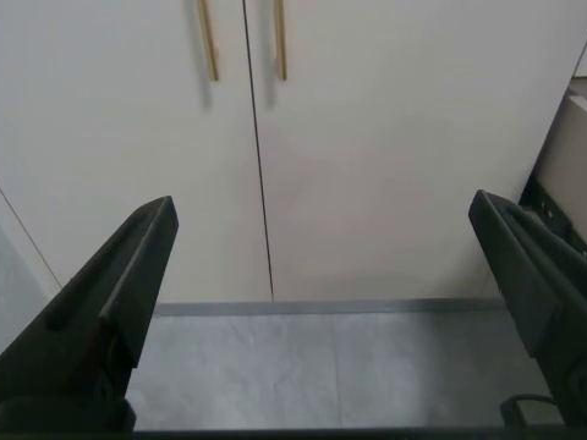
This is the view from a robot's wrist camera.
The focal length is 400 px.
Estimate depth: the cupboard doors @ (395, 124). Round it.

About 52 centimetres.

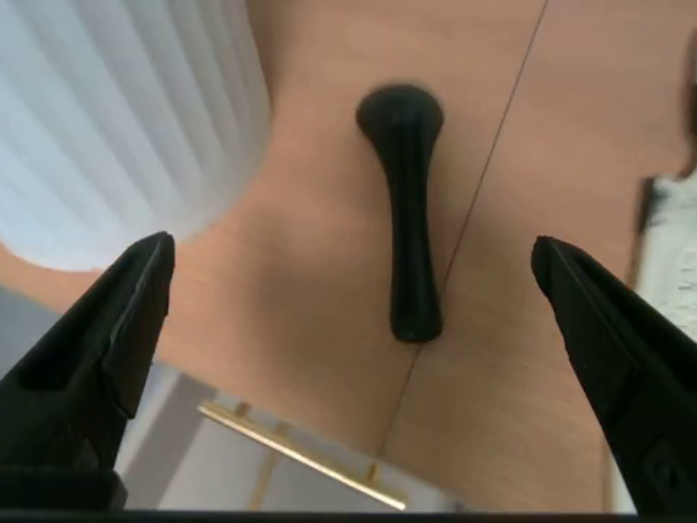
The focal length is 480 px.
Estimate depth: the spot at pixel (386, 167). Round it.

About 23 centimetres.

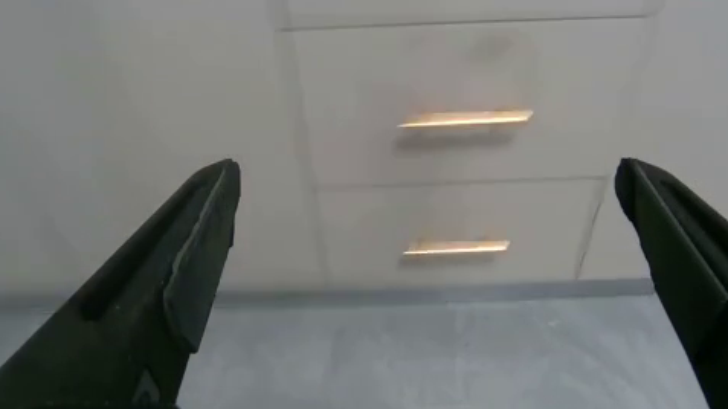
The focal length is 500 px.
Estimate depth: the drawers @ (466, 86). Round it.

About 61 centimetres.

